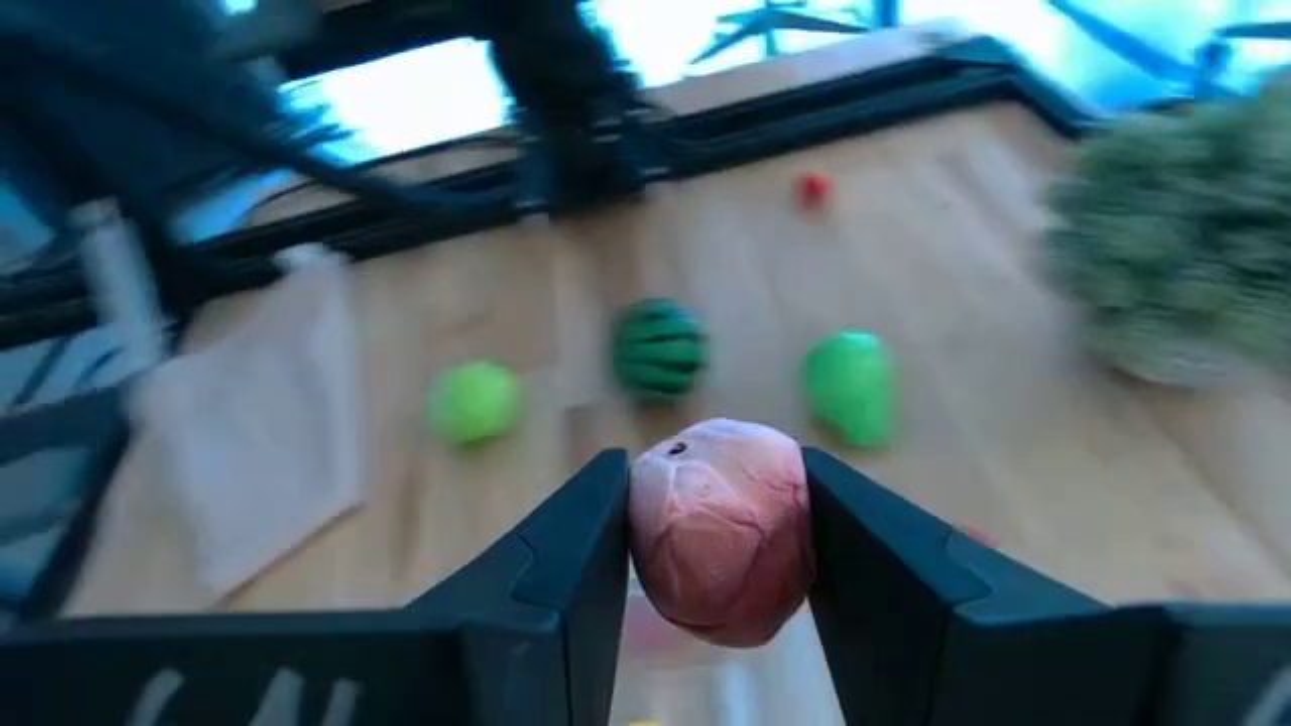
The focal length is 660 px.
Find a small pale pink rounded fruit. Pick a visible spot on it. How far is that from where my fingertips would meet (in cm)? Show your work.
Where the fingertips would meet: pixel (721, 476), depth ≈ 10.9 cm
Small pale pink rounded fruit: pixel (723, 557), depth ≈ 8.6 cm
Forward = object depth − fingertip depth = 8.6 − 10.9 = -2.3 cm
Right of the fingertips ≈ -0.2 cm
Down from the fingertips ≈ 0.7 cm
Straight-line distance = √(forward² + right² + down²) = √((-2.3)² + (-0.2)² + 0.7²) = 2.4 cm
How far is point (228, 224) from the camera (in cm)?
60.9
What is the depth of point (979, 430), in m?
0.349
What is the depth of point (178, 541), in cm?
40.0
